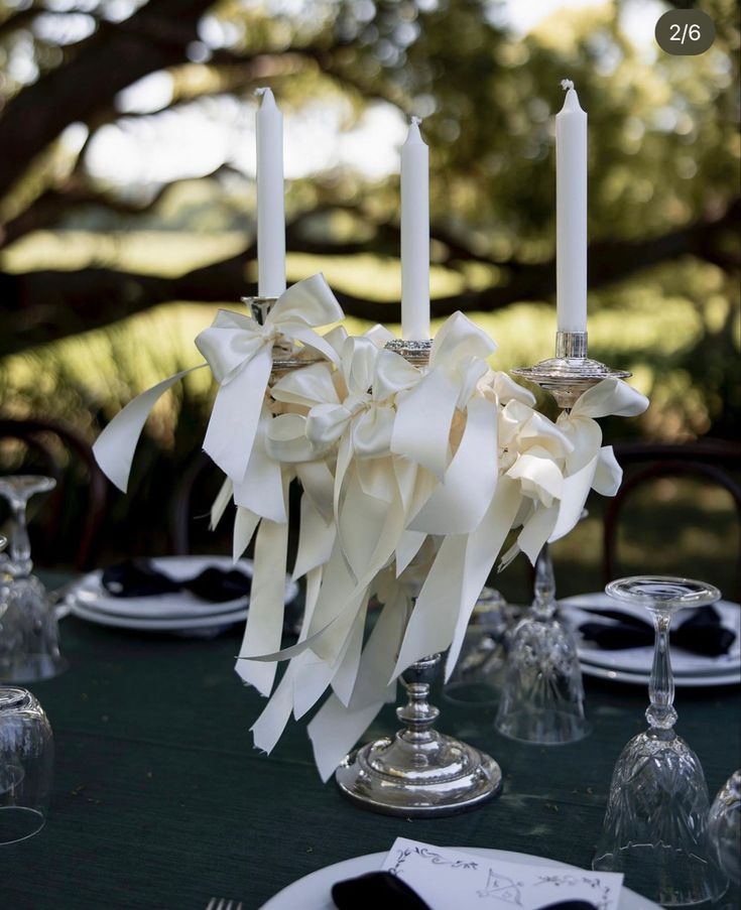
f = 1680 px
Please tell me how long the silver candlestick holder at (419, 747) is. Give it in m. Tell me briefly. It's about 0.35 m long.
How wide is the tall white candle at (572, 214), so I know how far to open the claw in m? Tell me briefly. About 0.02 m, judging by the image.
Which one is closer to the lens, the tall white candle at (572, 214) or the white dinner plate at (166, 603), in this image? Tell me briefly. Going with the tall white candle.
